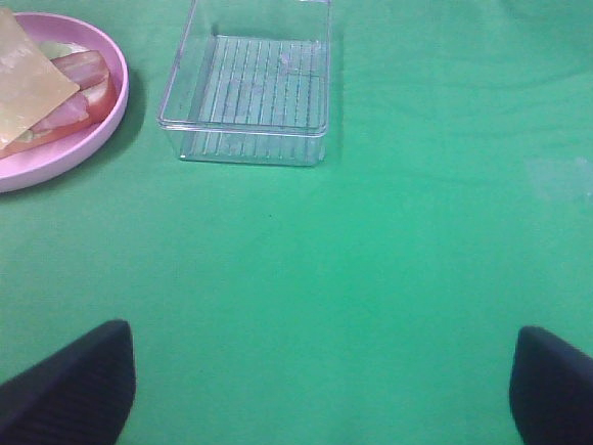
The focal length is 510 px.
Tell me the horizontal and vertical moves to align the end effector with the cheese at (x=35, y=87).
Answer:
left: 235 mm, up: 28 mm
Is the plate at (x=24, y=169) to your left, gripper-wise?
Answer:
yes
In gripper-forward terms, how far away is the plate at (x=24, y=169) from the tips?
Answer:
about 305 mm
The green cloth at (x=325, y=314): still ahead of the fingertips after they advance 93 mm in the direction they face?
Answer:
yes
If the gripper moves 200 mm in the direction it points, is it still short of the cheese at (x=35, y=87), or not?
Answer:
yes
